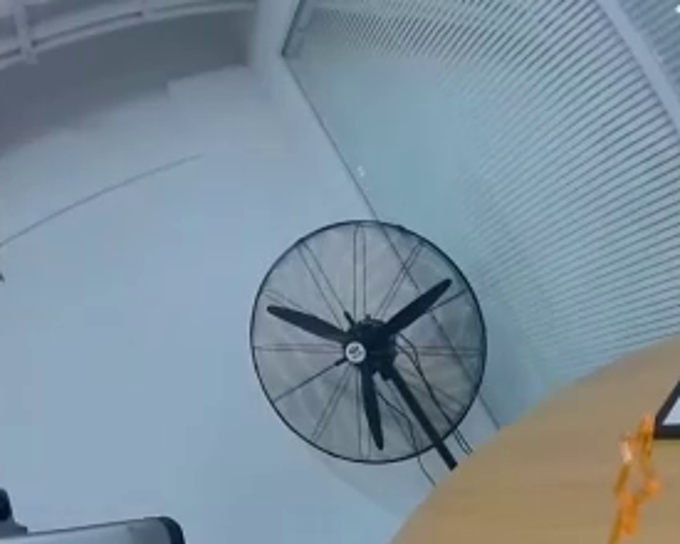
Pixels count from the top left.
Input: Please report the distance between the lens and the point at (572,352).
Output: It's about 37.0 inches away.
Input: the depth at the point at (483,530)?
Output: Maybe 15.2 inches.
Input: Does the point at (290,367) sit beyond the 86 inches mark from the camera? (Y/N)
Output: N
